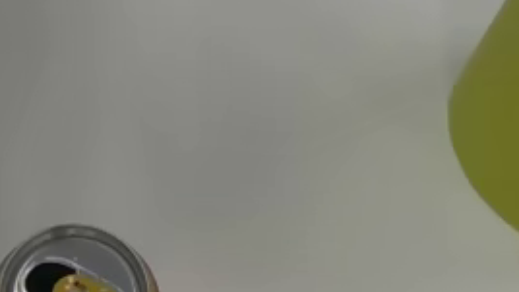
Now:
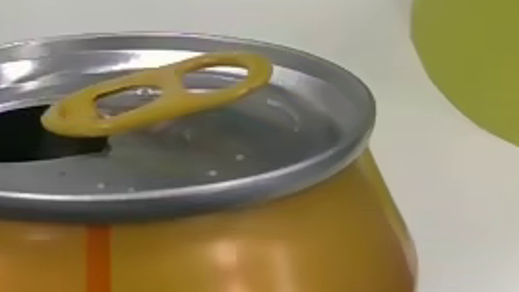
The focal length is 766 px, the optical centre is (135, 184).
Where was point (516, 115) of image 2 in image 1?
[508, 188]
